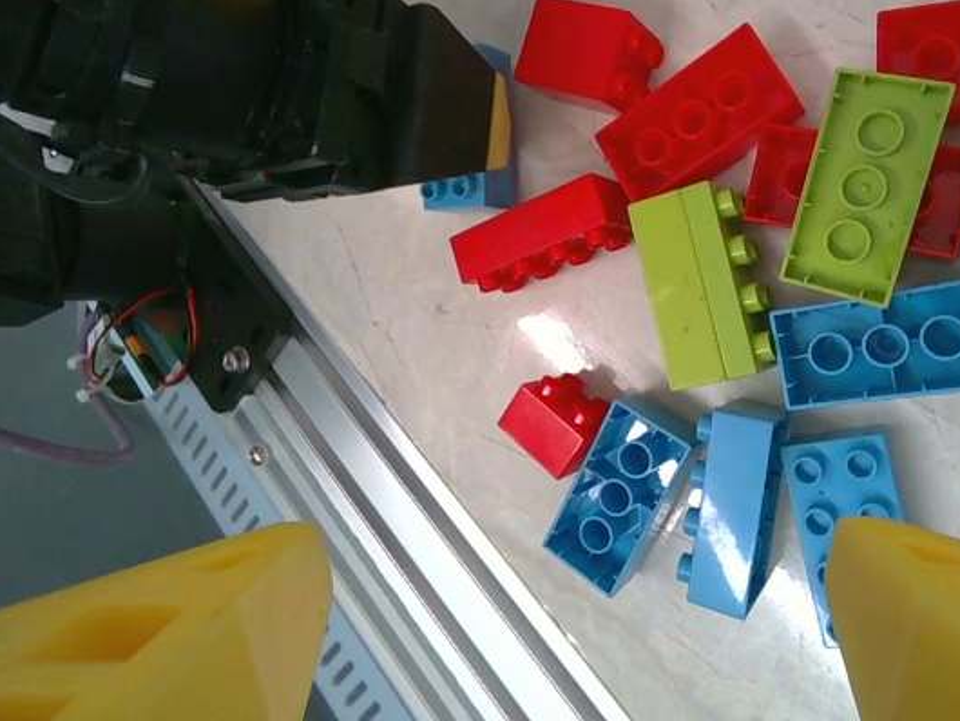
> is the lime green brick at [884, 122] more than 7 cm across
No.
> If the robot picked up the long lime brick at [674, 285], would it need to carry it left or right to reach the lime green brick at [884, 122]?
Right.
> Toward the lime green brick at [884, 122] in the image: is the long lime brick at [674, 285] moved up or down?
Up.
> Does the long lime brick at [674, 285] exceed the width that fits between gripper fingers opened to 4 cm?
No.
